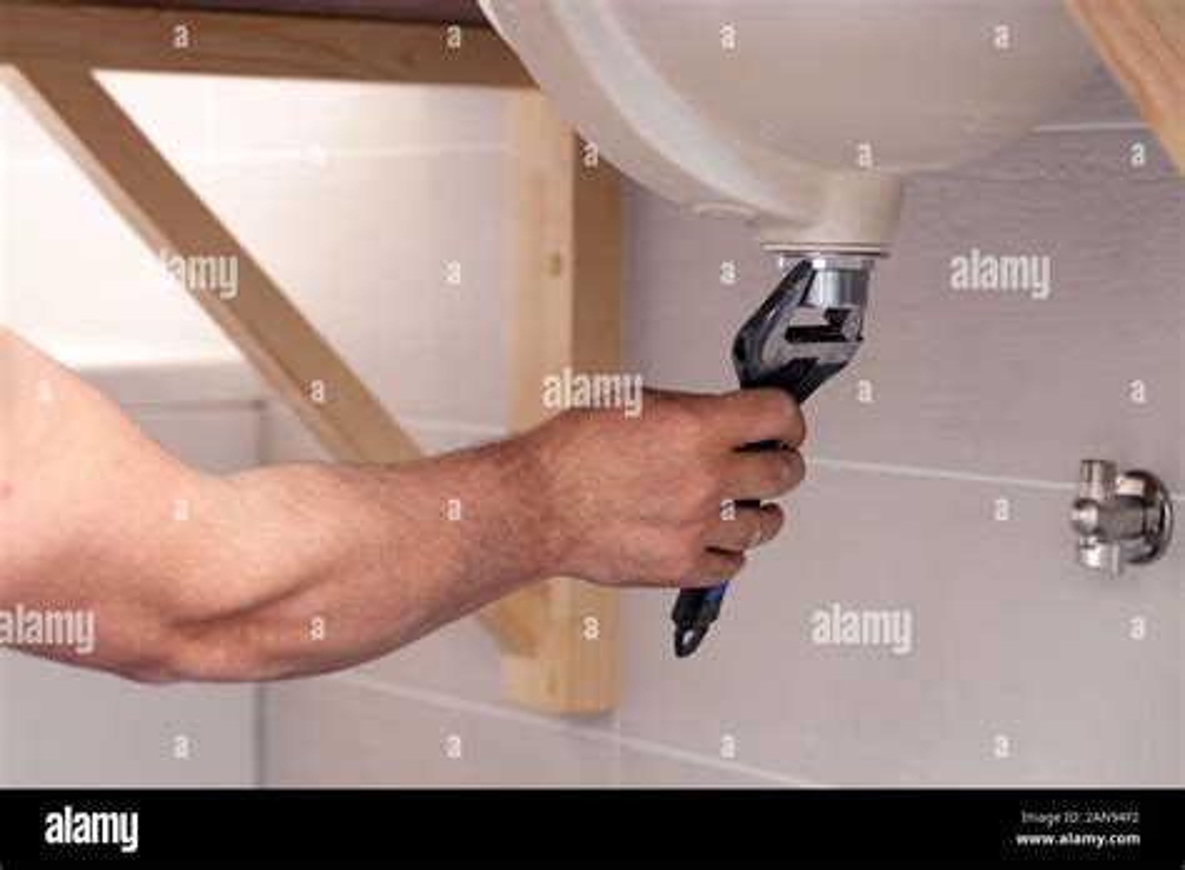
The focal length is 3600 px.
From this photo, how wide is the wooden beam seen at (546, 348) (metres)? The real width of the wooden beam seen at (546, 348) is roughly 0.08 metres.
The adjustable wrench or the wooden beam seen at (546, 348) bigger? Taking the adjustable wrench and the wooden beam seen at (546, 348) at their real sizes, the bigger is the wooden beam.
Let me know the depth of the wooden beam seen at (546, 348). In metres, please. The picture puts the wooden beam seen at (546, 348) at a depth of 2.68 metres.
